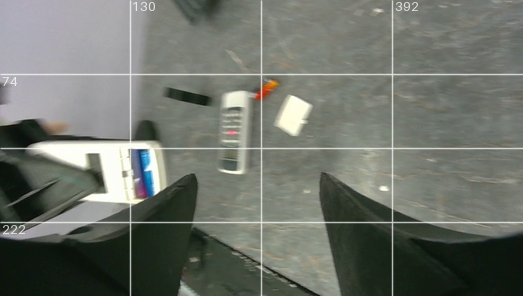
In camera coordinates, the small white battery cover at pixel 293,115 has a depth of 372 millimeters.
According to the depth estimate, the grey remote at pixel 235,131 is 422 millimeters from the camera.
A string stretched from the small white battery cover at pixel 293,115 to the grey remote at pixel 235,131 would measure 101 millimeters.
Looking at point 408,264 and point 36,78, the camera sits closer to point 408,264.
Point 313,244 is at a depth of 344 millimeters.
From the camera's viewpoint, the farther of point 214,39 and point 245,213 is point 214,39.
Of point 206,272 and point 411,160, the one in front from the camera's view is point 411,160.
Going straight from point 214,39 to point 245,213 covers 323 millimeters.
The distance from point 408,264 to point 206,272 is 478 millimeters.
